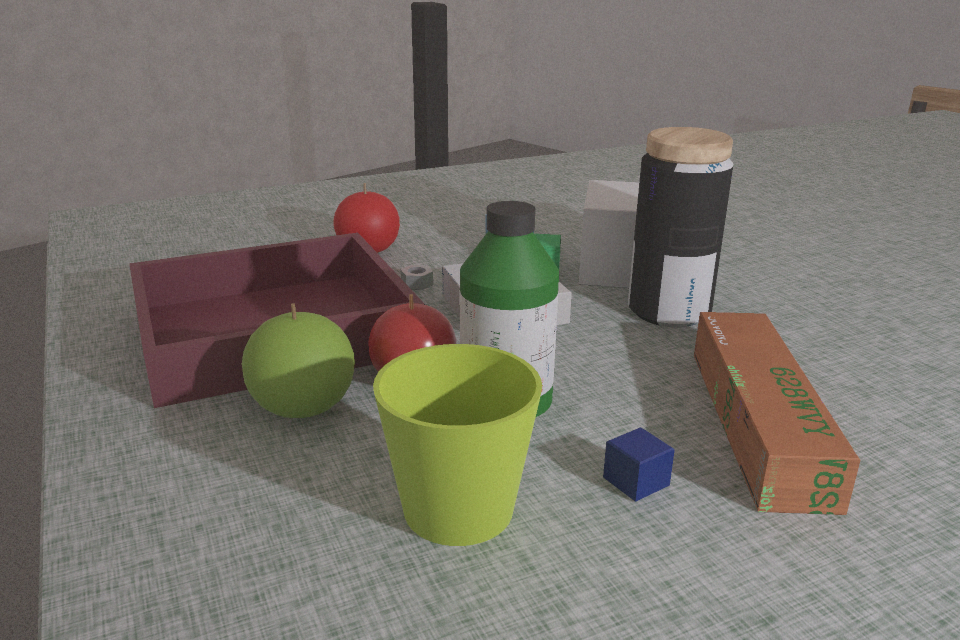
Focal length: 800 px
Query: Give me the range from the camera to the jar located at <679, 224>. Report lengths in centimetres. Use a full sentence.
Result: The photo places the jar located at <679, 224> at a depth of 60.7 cm.
Query: depth from camera for the cup located at <457, 462>
Report lengths in centimetres. Use a full sentence.
Result: From where the picture was taken, the cup located at <457, 462> is about 38.1 cm away.
Query: please estimate depth for the spot at pixel <830, 527>
Report lengths in centimetres. Tell me briefly.
Result: The spot at pixel <830, 527> sits 43.1 cm from the camera.
Query: distance camera the nut located at <417, 276>
Report lengths in centimetres. Use a full sentence.
Result: Seen from the camera, the nut located at <417, 276> lies at a depth of 70.9 cm.
Query: Find the distance between the box located at <774, 417> and the camera. Report lengths in centimetres. Use a full sentence.
Result: The camera is separated from the box located at <774, 417> by 45.9 cm.
